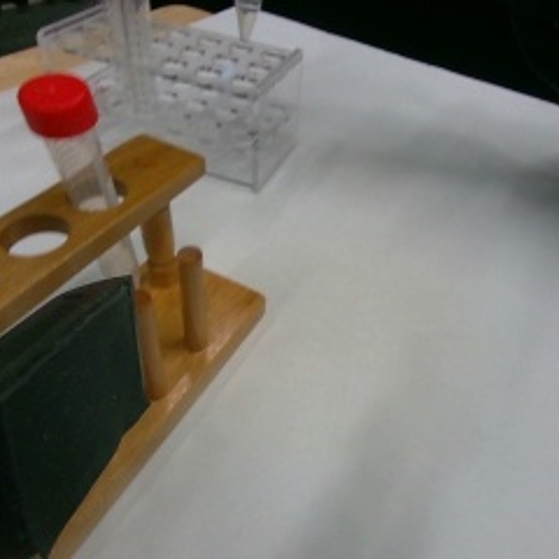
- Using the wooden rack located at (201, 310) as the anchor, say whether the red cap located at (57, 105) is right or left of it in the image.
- left
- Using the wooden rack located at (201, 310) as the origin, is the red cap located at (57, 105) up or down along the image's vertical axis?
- up
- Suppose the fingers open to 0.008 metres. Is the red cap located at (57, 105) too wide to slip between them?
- yes
